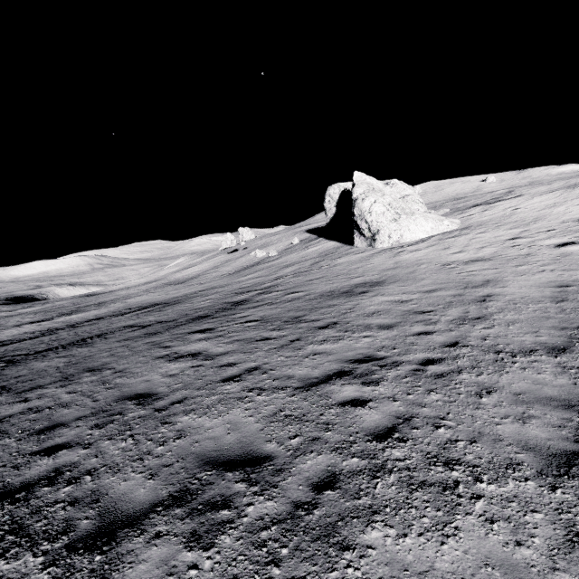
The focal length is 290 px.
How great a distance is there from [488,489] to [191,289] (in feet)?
119

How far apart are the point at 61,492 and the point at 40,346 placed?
1860 centimetres

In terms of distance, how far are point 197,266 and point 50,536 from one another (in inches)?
2712

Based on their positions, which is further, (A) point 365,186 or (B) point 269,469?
(A) point 365,186

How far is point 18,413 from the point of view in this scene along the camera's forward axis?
293 inches

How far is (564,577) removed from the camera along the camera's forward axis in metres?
2.56

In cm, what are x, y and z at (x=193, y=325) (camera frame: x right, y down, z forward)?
(-483, 179, 1451)

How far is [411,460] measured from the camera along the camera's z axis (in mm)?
4047

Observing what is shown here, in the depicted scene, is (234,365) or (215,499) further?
(234,365)

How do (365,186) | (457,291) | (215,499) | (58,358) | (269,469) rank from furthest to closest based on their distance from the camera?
(365,186) > (58,358) > (457,291) > (269,469) > (215,499)

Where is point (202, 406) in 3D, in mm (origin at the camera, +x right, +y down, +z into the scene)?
(-1885, 2529, 6250)

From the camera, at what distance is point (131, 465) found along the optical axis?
186 inches

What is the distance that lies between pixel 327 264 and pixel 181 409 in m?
20.1

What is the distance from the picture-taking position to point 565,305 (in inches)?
357

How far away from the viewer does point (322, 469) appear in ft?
13.4

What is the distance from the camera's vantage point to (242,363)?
8398 millimetres

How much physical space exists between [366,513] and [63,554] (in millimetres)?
3539

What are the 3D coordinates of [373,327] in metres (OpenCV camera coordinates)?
(2.80, 1.26, 9.70)

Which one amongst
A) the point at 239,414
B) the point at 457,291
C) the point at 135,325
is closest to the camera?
the point at 239,414

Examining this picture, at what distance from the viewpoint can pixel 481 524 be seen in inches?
122

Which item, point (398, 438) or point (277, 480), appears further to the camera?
point (398, 438)

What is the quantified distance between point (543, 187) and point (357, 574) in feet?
134

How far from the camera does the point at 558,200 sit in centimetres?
2358
